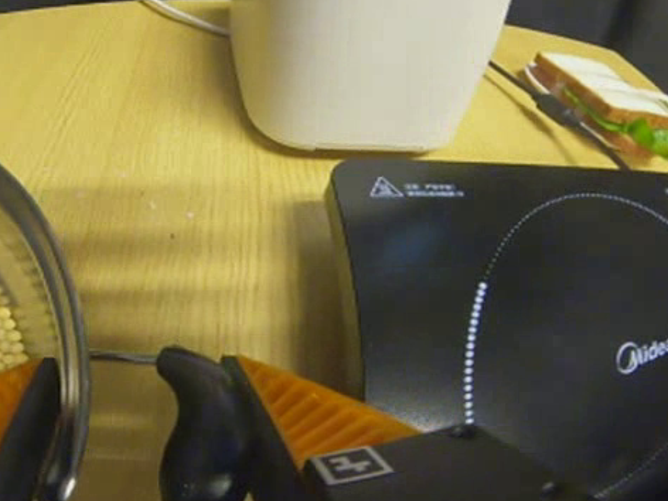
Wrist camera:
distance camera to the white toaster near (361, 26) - 6.6 in
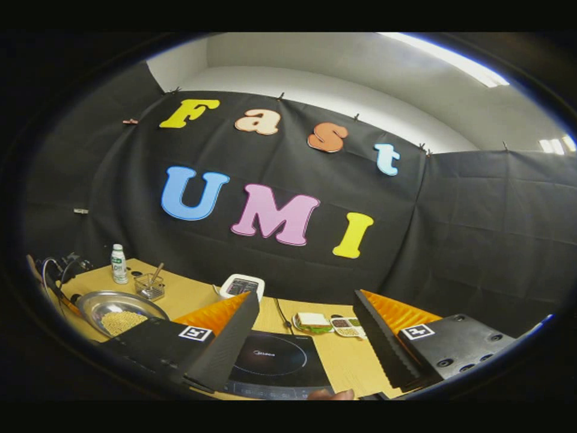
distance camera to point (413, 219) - 36.1 in
